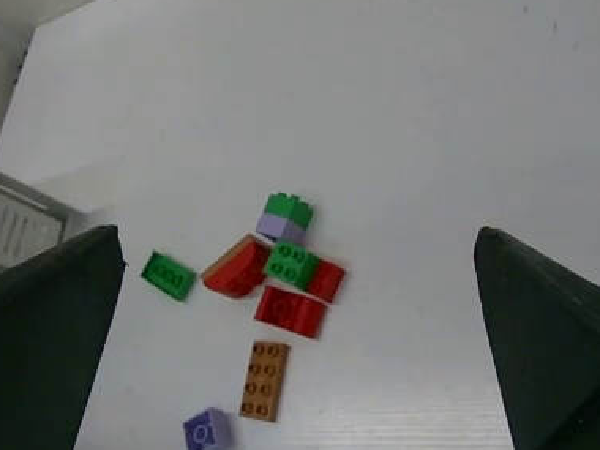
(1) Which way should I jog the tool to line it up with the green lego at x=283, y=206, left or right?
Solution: left
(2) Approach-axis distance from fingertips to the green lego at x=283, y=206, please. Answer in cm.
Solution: about 25.3 cm
